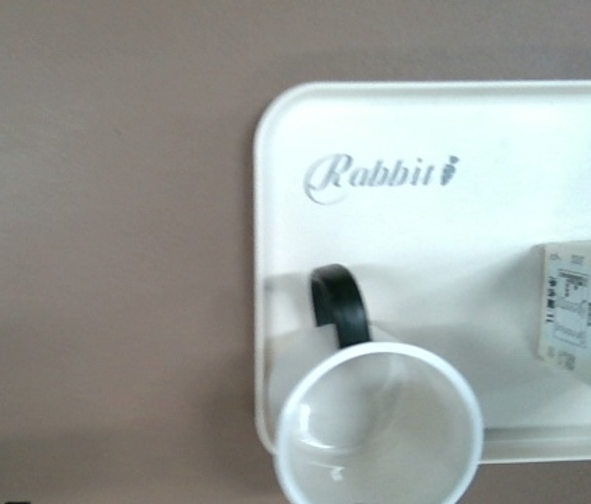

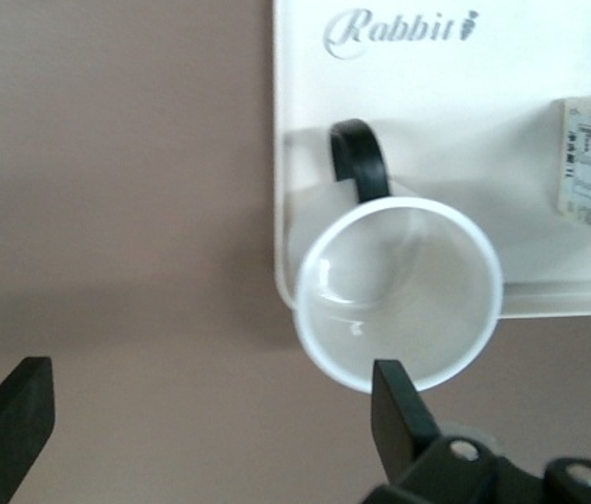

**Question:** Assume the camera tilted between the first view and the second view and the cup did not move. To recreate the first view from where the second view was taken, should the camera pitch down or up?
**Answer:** Up.

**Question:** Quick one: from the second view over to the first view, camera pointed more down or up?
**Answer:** Up.

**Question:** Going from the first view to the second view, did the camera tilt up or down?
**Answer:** Down.

